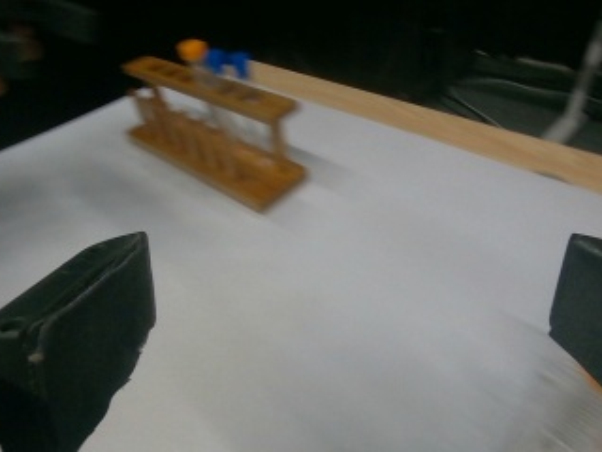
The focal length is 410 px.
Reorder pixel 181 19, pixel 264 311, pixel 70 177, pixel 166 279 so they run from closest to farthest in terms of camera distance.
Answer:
pixel 264 311, pixel 166 279, pixel 70 177, pixel 181 19

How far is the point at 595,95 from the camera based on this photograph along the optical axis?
1630 millimetres

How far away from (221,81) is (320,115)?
0.162m

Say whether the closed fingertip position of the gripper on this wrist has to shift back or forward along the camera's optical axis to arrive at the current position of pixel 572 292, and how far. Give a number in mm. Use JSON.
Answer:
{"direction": "back", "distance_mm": 32}

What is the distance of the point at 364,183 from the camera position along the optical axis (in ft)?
1.323

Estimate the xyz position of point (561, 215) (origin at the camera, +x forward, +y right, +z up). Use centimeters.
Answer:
(34.2, 22.2, 0.9)

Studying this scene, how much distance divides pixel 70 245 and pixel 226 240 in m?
0.147

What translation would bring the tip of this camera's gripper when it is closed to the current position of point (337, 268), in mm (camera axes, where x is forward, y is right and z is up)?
(213, 18, -27)

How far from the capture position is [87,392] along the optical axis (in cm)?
6.7

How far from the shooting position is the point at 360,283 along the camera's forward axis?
1.022 feet

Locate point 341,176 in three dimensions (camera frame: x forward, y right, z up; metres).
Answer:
(0.416, 0.041, 0.051)

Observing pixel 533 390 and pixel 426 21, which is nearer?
pixel 533 390

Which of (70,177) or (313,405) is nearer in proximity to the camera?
(313,405)

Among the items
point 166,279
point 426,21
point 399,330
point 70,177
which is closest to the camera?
point 399,330

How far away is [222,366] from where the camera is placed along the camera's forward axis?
0.893 feet

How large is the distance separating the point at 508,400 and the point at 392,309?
9.0 centimetres

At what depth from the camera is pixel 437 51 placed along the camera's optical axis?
1.619 meters

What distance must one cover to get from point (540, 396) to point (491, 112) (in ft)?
5.553

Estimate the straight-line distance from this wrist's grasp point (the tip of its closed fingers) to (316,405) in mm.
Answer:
168

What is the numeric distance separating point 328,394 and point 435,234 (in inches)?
6.45

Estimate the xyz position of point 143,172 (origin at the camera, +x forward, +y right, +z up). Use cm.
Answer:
(45.9, -17.5, 6.0)

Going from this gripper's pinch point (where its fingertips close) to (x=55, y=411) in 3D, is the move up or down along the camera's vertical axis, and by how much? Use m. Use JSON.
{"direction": "down", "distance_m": 0.020}

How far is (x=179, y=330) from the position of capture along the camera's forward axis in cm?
29.7

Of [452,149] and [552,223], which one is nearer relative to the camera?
[552,223]

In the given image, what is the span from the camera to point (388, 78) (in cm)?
160.3

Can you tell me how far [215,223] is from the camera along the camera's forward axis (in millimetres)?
381

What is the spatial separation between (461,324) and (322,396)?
10.6 cm
